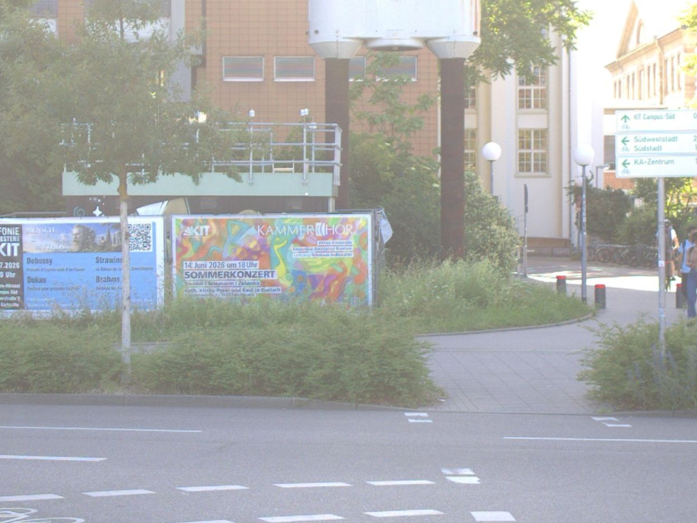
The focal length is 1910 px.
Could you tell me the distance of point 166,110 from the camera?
2234cm

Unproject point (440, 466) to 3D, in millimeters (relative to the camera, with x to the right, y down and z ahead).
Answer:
(746, 1649, 15507)

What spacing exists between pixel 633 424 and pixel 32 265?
15.6 m

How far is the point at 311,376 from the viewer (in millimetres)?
22245

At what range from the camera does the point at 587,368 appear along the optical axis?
2534cm

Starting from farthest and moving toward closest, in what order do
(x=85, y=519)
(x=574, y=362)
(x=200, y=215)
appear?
1. (x=200, y=215)
2. (x=574, y=362)
3. (x=85, y=519)

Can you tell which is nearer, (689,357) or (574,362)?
(689,357)

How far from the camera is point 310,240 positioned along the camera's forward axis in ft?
107

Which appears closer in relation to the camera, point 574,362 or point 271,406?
point 271,406

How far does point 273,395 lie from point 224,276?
10125 mm

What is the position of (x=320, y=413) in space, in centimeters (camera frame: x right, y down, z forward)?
(-31, 167, 2114)

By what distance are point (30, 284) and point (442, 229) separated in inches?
486

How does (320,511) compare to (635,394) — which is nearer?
(320,511)

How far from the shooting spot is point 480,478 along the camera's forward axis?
14.6 metres

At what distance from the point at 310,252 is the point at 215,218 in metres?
1.70

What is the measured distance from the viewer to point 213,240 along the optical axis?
3226cm

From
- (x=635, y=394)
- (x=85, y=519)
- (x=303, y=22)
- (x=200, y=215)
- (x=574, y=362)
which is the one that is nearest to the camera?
(x=85, y=519)

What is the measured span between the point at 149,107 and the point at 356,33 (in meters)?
17.2

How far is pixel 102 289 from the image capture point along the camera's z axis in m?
32.6

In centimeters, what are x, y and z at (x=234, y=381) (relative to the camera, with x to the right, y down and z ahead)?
(-133, 139, 2228)

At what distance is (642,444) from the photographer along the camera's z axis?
17691 mm

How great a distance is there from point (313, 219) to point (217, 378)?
1025 centimetres

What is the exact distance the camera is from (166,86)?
911 inches
